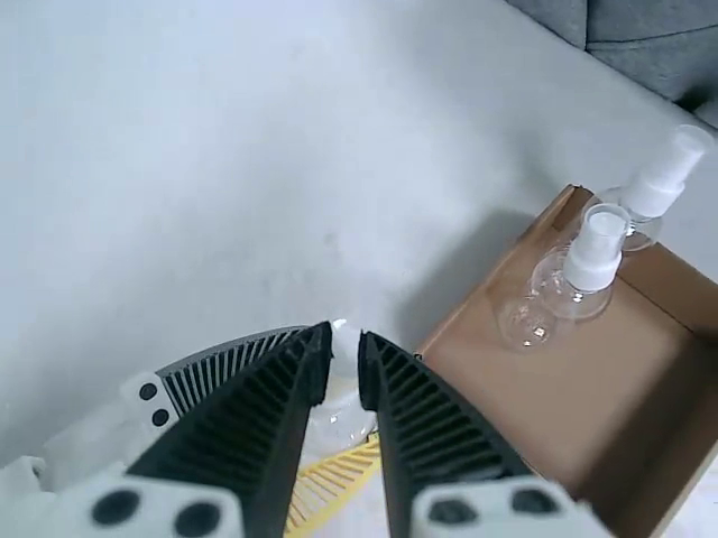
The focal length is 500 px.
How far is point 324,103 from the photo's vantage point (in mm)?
403

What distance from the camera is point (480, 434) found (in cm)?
9.0

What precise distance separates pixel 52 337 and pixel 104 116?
0.18 m

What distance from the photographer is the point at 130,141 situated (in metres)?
0.39

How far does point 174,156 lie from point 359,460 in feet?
0.97

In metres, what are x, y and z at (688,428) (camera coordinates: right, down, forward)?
(0.198, 0.099, 0.314)

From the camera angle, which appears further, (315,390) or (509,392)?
(509,392)

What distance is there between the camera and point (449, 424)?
3.67 inches

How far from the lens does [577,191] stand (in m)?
0.34

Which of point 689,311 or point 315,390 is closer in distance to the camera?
point 315,390

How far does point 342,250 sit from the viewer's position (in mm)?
362

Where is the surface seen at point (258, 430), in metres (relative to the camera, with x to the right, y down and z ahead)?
(-0.020, 0.030, 0.093)

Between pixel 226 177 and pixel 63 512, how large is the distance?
1.095 ft

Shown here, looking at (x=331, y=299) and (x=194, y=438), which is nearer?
(x=194, y=438)

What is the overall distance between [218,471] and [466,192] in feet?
1.07

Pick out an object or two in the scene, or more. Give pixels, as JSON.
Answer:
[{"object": "capped bottle", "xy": [545, 303]}]

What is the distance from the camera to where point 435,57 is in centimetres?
42.0

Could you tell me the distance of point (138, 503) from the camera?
7.1cm
